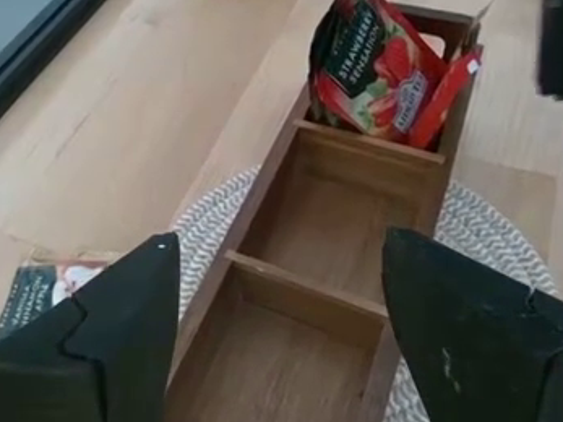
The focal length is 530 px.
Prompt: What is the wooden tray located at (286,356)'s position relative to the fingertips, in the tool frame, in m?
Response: 0.015 right, 0.111 down, 0.093 forward

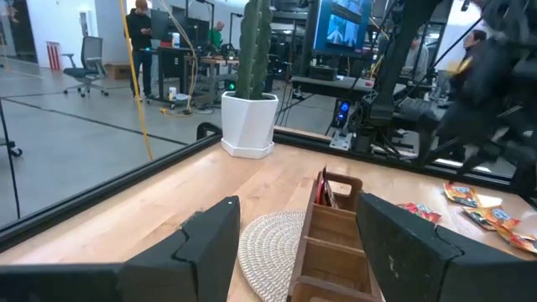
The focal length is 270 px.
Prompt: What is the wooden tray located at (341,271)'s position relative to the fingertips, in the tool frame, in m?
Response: 0.067 right, 0.167 down, 0.139 forward

